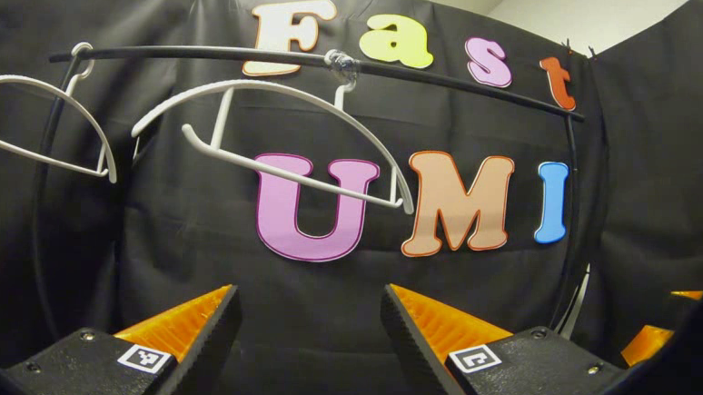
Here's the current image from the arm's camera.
[request] Is the point at (x=164, y=40) more remote from the camera than the point at (x=91, y=20)?
[a] No
[b] Yes
[reply] b
[request] I need to know: is the point at (x=465, y=234) over 500 mm from the camera?
[a] No
[b] Yes
[reply] b
[request] Find the distance between the point at (x=246, y=332) and the camera.
[a] 645 mm
[b] 190 mm
[c] 350 mm
[reply] a
[request] Please estimate how far the point at (x=491, y=286) lies from the point at (x=248, y=320).
[a] 2884 mm
[b] 1368 mm
[c] 649 mm
[reply] c
[request] Calculate the distance from the point at (x=465, y=234) to the point at (x=164, y=40).
[a] 179 mm
[b] 572 mm
[c] 1025 mm
[d] 320 mm
[reply] c
[request] What's the depth of the point at (x=87, y=276) in this frame?
[a] 455 mm
[b] 320 mm
[reply] a
[request] Tell me how far into the scene the point at (x=248, y=320) sits, measured from the camera.
[a] 650 mm
[b] 4761 mm
[c] 1262 mm
[d] 2452 mm
[reply] a
[request] Need depth of the point at (x=491, y=286) from the camera.
[a] 1454 mm
[b] 351 mm
[c] 714 mm
[d] 2959 mm
[reply] c
